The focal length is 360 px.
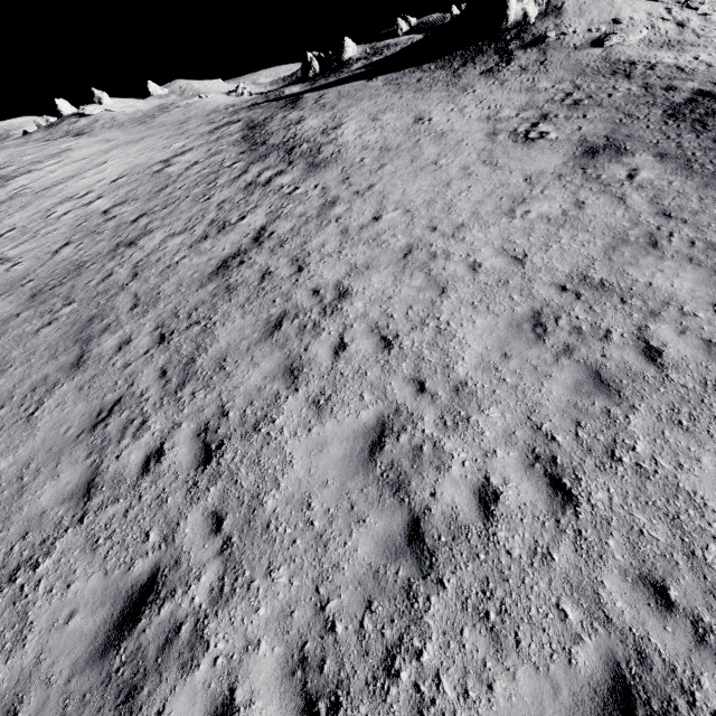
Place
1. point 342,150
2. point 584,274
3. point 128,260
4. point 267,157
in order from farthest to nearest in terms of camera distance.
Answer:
point 267,157 > point 342,150 > point 128,260 > point 584,274

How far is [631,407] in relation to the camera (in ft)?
18.8

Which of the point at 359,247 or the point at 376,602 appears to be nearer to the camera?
the point at 376,602

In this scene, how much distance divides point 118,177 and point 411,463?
908 inches

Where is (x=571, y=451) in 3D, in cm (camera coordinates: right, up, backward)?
(323, -141, -542)

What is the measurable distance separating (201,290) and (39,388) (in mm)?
4504

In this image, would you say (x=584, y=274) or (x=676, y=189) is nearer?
(x=584, y=274)

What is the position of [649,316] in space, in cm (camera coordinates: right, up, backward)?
(569, 82, -699)

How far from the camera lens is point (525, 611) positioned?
13.7ft

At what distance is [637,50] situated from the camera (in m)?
19.1

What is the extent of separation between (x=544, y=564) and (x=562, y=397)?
2743 mm

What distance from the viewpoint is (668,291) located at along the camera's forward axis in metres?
7.36

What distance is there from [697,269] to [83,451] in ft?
43.3

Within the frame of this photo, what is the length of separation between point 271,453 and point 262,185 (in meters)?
13.1

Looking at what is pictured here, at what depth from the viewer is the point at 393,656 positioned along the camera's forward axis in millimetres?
4090

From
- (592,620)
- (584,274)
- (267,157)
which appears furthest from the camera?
(267,157)

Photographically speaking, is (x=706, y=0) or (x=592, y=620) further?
(x=706, y=0)

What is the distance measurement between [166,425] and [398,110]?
20215 mm

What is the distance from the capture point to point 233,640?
14.7 ft

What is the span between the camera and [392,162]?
47.9ft

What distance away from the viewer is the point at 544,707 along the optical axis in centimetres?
361

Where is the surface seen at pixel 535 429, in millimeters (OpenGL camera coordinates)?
(2862, -1146, -5777)

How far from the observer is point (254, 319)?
905 centimetres
